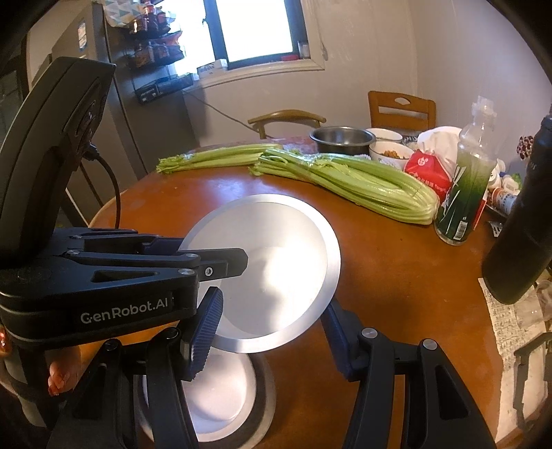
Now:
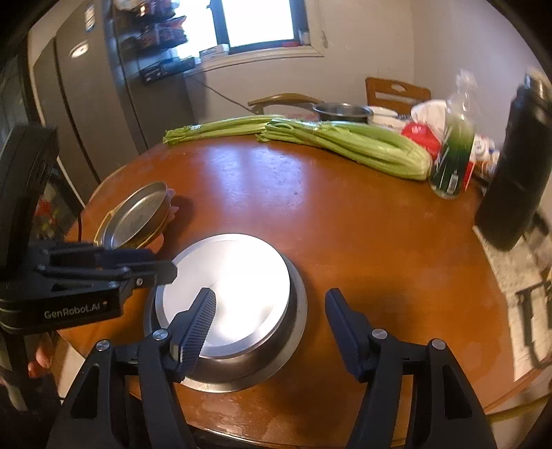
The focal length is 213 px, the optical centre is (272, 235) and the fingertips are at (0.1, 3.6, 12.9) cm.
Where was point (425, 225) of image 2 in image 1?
[427, 274]
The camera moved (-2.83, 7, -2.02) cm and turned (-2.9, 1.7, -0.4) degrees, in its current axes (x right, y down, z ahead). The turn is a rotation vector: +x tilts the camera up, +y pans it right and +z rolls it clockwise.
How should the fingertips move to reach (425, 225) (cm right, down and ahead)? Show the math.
Match in image 1: (427, 274)
Lens distortion: too large to triangulate
Depth by eye ≈ 25.3 cm
Right of the camera ≈ 22.5 cm
Down from the camera ≈ -1.5 cm
From the fingertips = (right, down, depth) − fingertips = (22.5, -1.5, 25.3) − (0.1, 3.6, 12.9) = (22.4, -5.1, 12.4) cm
Between the fingers? no
